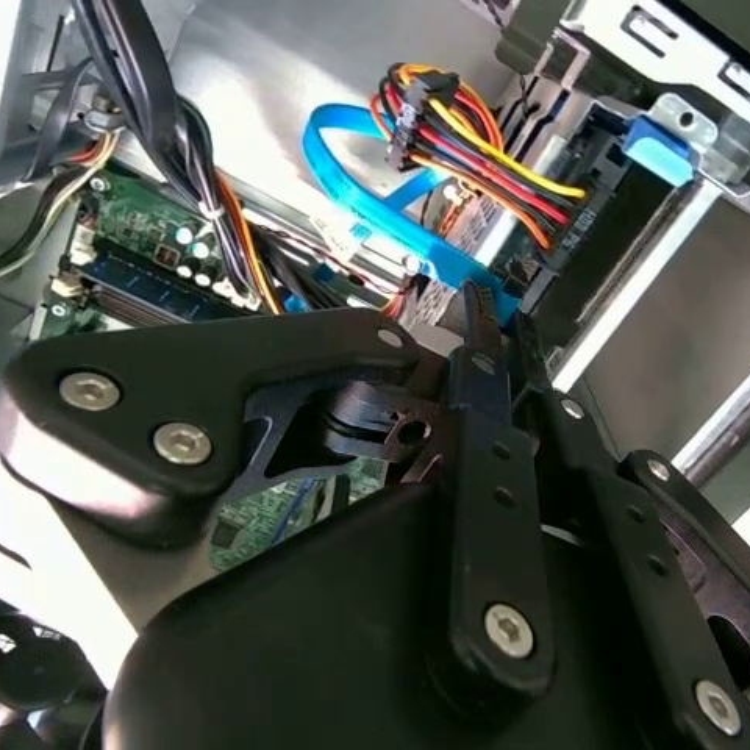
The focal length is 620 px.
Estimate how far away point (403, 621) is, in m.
0.070
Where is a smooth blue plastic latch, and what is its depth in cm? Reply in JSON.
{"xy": [653, 147], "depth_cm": 14.2}
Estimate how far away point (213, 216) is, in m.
0.233
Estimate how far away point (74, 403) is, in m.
0.070
